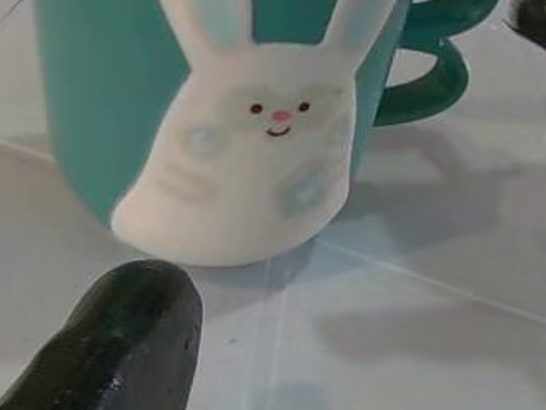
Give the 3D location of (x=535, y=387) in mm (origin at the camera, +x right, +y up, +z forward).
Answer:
(68, -47, 163)

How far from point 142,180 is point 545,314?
11.7 centimetres

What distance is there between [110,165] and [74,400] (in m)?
0.095

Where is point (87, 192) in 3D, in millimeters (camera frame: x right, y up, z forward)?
(-44, 3, 171)

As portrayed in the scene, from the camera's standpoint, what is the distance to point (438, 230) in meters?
0.205

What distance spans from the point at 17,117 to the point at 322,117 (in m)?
0.106

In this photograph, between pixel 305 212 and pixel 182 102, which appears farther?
pixel 305 212

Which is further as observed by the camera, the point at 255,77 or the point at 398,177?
the point at 398,177

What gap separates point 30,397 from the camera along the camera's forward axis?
0.227 ft

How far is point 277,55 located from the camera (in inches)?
5.02

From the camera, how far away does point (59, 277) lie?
0.540 feet

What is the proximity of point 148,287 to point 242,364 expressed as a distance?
7.1cm

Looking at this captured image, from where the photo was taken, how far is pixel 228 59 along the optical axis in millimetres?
128

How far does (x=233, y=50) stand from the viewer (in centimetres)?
12.6

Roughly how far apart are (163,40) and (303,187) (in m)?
0.047

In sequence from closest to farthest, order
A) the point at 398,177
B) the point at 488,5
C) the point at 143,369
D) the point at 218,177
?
1. the point at 143,369
2. the point at 218,177
3. the point at 488,5
4. the point at 398,177

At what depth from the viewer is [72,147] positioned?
165 millimetres

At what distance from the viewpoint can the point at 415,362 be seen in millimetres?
163

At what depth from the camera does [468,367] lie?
16.5cm

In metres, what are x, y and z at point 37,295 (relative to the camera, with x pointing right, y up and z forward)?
(-0.053, -0.021, 0.159)

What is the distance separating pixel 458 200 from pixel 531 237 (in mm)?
27

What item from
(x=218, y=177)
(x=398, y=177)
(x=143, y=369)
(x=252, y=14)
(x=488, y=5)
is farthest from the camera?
(x=398, y=177)

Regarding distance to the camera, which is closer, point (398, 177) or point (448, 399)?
point (448, 399)
